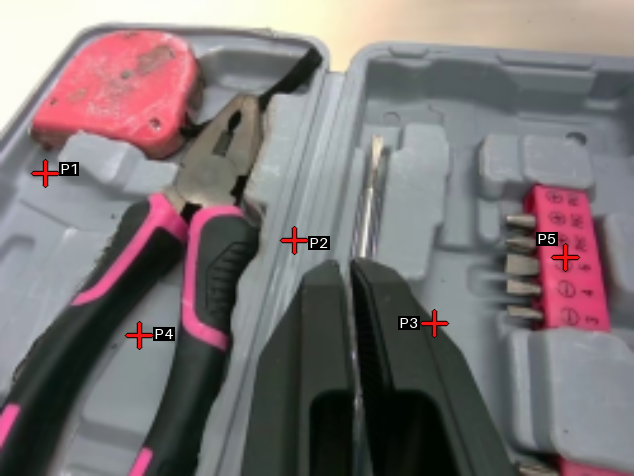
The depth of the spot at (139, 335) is 11.5 centimeters.
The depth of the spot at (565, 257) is 10.9 centimeters.
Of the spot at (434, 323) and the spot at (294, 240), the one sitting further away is the spot at (294, 240).
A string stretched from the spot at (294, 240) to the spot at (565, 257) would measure 7.7 centimeters.
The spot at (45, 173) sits 14.9 centimeters from the camera.
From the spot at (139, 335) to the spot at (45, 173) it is 8.2 centimeters.
